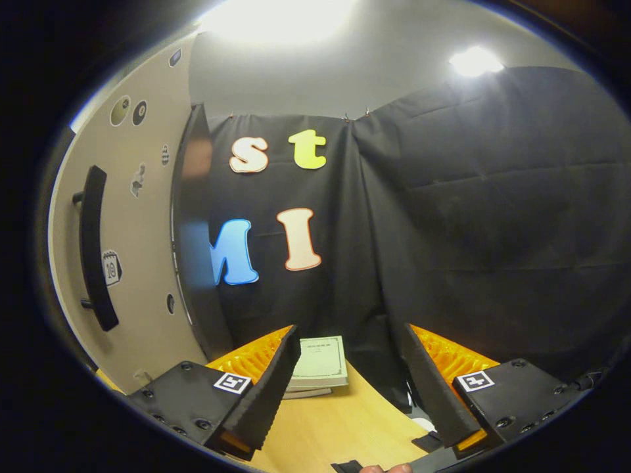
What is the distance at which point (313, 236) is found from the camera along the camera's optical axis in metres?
1.00

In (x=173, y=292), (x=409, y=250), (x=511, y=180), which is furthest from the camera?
(x=409, y=250)

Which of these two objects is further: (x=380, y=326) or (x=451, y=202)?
(x=380, y=326)

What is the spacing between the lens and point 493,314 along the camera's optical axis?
1.545ft

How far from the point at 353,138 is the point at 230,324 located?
1274 mm

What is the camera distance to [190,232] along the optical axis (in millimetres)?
448

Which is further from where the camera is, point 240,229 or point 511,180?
point 240,229

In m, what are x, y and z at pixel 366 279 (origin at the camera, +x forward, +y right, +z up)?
(0.931, 0.233, -0.228)

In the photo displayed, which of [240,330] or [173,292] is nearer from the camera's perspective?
[173,292]

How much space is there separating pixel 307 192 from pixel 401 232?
0.51 metres

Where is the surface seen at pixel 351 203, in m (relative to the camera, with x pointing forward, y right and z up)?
(1.012, 0.174, 0.187)

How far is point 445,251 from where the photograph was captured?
0.66 m

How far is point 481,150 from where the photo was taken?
51.3 cm

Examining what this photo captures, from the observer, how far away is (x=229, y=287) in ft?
2.68

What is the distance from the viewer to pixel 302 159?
105.4 cm

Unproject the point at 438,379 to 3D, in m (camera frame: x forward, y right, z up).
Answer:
(0.063, 0.053, -0.076)

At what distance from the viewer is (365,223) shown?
96.6 cm

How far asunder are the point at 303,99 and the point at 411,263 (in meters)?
1.32

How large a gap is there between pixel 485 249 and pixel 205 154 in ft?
3.25

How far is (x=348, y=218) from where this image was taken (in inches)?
39.67

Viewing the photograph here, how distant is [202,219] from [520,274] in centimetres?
101.8

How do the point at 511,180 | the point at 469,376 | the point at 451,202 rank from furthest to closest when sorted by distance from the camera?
1. the point at 451,202
2. the point at 511,180
3. the point at 469,376

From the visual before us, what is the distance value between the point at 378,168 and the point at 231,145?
743mm
